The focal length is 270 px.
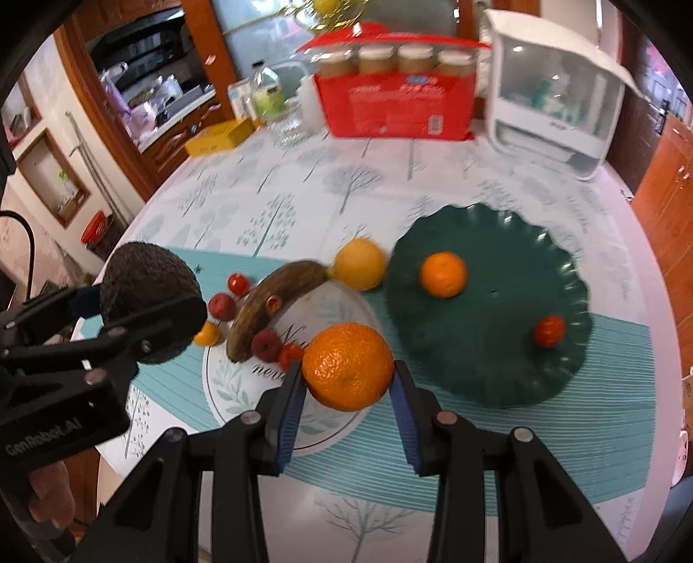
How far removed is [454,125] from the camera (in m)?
0.389

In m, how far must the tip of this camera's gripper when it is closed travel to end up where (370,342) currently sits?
0.028

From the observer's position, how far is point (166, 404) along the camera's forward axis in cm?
24.8

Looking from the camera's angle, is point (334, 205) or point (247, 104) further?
point (247, 104)

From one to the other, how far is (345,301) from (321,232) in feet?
0.366

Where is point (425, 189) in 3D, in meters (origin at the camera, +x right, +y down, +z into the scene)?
(0.114, -0.160, 0.356)

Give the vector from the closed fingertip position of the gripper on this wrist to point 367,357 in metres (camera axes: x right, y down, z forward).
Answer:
(0.007, -0.012, -0.024)

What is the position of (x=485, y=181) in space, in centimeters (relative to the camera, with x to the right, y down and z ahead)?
(22.0, -18.6, 35.2)

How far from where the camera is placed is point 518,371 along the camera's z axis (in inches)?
8.06

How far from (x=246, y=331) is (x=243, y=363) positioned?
39 millimetres

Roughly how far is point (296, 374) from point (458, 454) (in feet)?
0.231

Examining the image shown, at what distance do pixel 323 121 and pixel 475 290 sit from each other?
50.9cm

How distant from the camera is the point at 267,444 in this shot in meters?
0.070

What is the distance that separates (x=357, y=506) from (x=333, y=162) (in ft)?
1.605

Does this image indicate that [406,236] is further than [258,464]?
Yes

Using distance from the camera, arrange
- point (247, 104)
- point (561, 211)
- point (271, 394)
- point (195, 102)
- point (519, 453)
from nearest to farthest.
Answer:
point (519, 453) → point (271, 394) → point (561, 211) → point (247, 104) → point (195, 102)

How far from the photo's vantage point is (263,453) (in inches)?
2.63

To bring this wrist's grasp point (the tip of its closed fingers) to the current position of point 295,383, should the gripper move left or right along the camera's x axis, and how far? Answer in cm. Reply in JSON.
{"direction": "left", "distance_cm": 2.2}

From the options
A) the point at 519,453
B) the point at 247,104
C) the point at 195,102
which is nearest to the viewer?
the point at 519,453

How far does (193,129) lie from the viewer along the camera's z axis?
1.215 meters

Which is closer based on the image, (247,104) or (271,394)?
(271,394)

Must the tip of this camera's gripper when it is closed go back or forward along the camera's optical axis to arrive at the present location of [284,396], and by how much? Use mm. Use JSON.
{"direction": "back", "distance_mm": 39}

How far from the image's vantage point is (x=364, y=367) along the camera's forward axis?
10.3 centimetres

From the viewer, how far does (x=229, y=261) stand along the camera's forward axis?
1.121 ft

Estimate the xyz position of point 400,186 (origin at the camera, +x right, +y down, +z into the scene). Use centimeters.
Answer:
(7.9, -16.7, 36.6)

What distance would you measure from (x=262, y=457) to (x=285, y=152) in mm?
548

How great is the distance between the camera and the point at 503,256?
0.886ft
